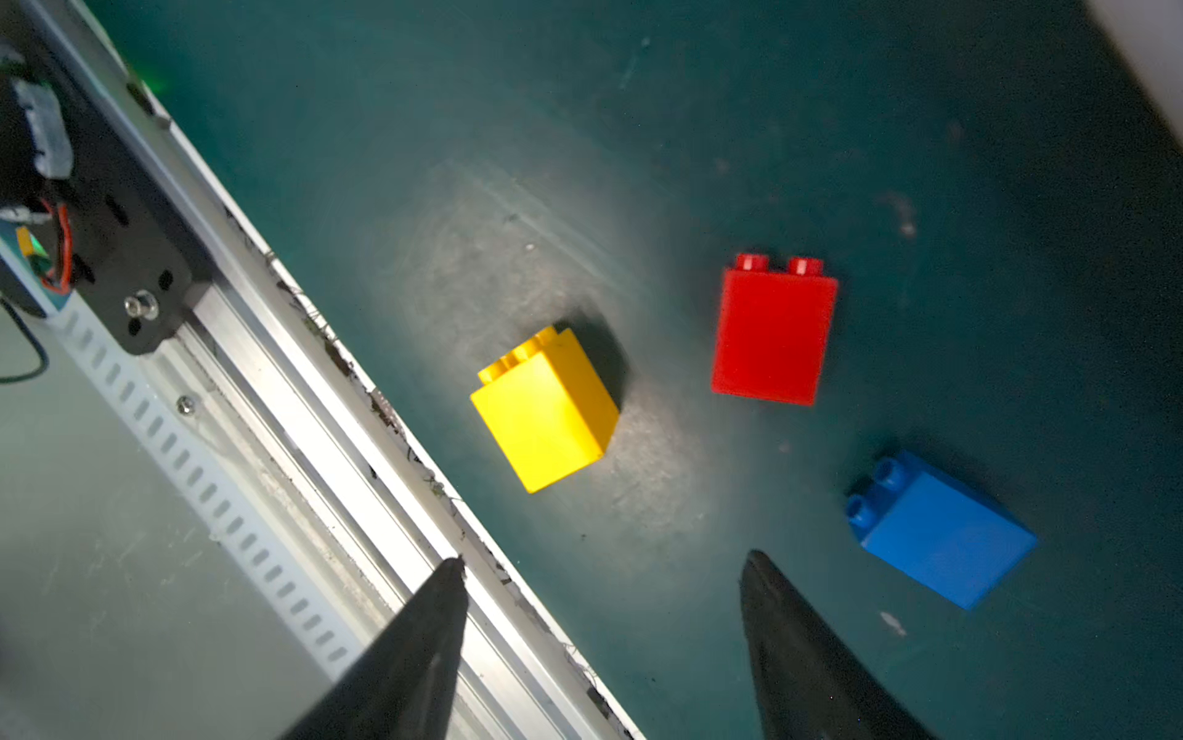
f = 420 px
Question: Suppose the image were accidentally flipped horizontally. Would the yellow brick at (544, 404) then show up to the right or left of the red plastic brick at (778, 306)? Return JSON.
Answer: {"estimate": "right"}

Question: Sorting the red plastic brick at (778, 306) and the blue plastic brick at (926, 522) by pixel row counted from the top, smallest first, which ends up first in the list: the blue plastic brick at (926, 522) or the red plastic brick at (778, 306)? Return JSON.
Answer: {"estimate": "the red plastic brick"}

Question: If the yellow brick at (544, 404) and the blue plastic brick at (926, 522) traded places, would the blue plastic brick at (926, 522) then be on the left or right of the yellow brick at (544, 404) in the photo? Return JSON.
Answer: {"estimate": "left"}

